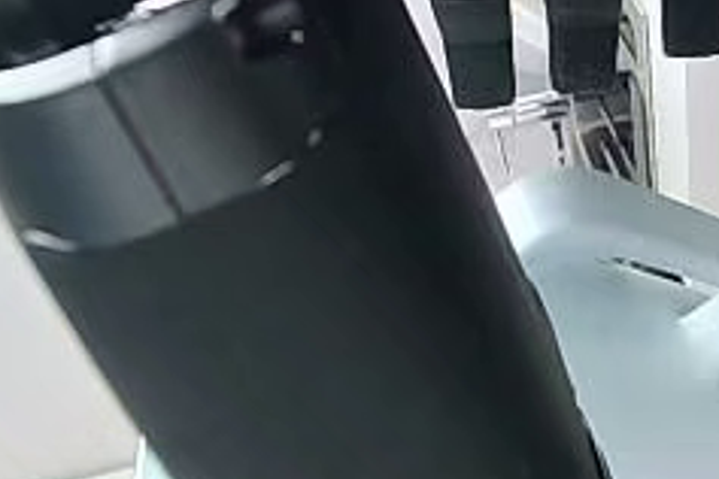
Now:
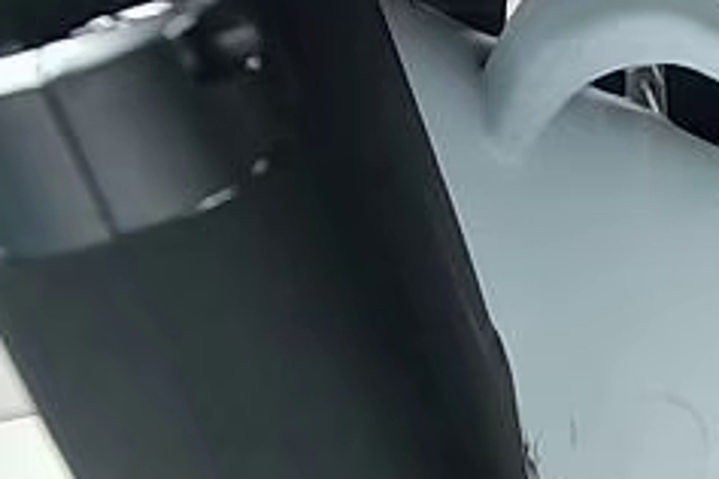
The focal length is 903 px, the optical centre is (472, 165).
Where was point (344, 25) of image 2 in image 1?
on the gripper
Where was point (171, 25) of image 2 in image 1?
moved
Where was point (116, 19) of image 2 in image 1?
moved
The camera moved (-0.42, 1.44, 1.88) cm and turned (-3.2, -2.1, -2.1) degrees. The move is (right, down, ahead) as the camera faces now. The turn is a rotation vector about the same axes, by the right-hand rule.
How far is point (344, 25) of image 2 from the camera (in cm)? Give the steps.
In image 1: it moves with the camera, so can't triangulate
Depth by eye ≈ 6.7 cm
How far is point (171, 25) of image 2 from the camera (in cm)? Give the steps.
In image 1: it moved, so can't triangulate
Depth by eye ≈ 5.8 cm
